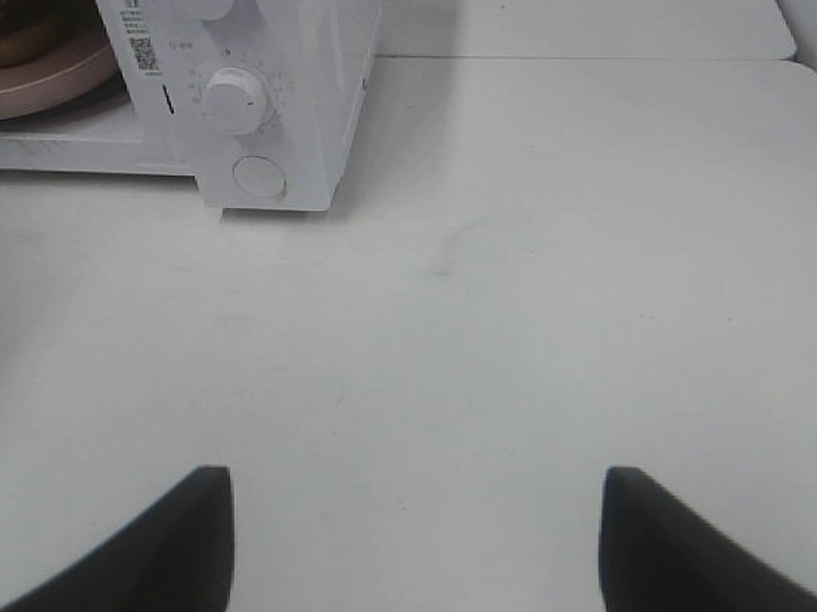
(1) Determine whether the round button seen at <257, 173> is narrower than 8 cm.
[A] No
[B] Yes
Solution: B
